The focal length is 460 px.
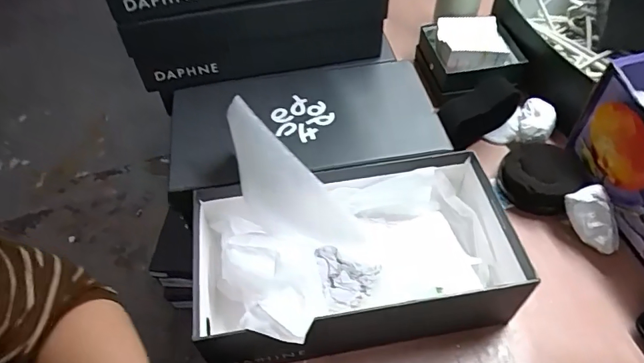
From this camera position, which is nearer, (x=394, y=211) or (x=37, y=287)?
(x=37, y=287)

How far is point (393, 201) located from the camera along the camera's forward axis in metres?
0.507

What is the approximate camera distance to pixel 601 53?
2.057 ft

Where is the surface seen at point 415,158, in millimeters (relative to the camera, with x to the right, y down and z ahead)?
(98, -24, 477)

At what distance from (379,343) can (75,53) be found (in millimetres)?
1447

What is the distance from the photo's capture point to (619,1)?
0.581 m

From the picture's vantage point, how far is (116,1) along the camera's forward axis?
1.480 ft

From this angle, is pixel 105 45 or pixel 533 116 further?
pixel 105 45

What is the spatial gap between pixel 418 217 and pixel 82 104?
1.372 m

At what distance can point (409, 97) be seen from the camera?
525 mm

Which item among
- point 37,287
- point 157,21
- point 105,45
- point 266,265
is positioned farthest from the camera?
point 105,45

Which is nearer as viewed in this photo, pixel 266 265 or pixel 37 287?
pixel 37 287

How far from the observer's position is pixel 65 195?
1372mm

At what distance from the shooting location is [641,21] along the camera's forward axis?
60.0cm

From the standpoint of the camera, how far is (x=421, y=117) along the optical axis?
508 millimetres

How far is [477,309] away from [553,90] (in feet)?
1.208

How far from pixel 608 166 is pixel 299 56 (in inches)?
14.69

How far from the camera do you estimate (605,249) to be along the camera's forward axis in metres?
0.490

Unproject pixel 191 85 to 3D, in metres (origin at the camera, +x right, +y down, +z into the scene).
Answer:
(-0.157, -0.114, 0.548)

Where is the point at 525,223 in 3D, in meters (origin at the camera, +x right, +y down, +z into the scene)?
(0.240, 0.049, 0.541)

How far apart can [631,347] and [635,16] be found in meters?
0.419

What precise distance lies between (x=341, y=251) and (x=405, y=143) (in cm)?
13.6

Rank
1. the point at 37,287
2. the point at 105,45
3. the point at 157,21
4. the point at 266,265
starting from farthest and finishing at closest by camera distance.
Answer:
1. the point at 105,45
2. the point at 157,21
3. the point at 266,265
4. the point at 37,287
